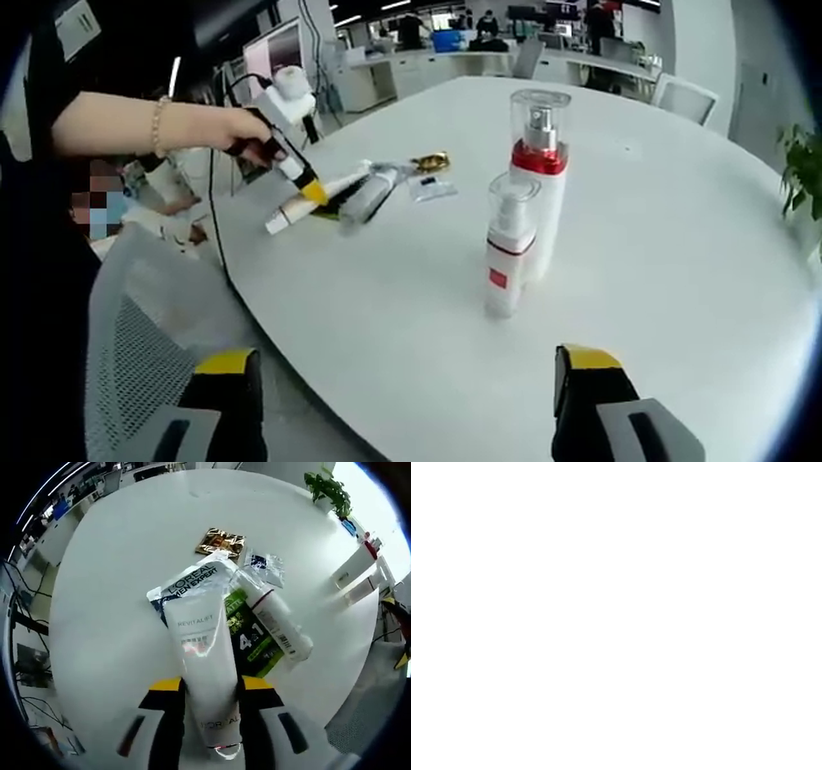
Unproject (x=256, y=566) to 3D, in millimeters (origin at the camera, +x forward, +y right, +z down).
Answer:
(177, 69, -71)

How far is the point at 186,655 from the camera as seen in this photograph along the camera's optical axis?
0.093 metres

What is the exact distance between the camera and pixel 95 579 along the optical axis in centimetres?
16.8

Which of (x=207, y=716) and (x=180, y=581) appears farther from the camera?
(x=180, y=581)

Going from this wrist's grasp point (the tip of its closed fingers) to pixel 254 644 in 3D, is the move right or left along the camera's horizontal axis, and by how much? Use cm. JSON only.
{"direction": "right", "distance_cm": 5.4}

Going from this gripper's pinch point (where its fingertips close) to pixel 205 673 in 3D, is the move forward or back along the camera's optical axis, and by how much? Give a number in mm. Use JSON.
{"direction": "back", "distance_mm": 31}

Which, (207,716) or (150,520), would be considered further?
(150,520)

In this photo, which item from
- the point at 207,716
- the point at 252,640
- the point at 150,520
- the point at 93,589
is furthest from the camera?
the point at 150,520

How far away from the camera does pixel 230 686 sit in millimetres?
95

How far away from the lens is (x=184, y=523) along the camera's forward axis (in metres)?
0.209

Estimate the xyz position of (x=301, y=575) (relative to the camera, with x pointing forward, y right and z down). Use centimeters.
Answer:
(18.0, 15.7, -6.8)

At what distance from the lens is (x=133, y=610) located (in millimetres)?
152

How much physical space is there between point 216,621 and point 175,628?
0.097 ft

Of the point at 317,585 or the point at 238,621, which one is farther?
the point at 317,585

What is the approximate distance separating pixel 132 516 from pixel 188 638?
13.42 inches

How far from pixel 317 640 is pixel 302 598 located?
0.217 ft

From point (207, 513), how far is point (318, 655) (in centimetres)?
32.7

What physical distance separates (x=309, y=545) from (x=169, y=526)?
1.012ft

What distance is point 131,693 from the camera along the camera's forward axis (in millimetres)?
120

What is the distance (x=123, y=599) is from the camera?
0.156 meters

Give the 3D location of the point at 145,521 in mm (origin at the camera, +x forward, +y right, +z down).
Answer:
(215, -134, -201)

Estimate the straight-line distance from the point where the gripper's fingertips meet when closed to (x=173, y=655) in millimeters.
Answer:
37

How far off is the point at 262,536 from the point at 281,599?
14.9 centimetres

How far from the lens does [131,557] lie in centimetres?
18.1

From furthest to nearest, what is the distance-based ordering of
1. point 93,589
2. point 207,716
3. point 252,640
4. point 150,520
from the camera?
point 150,520 → point 93,589 → point 252,640 → point 207,716

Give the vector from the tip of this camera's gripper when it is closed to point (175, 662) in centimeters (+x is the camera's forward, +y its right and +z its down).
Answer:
(1.1, -3.2, -0.1)

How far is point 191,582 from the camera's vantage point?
16.0 centimetres
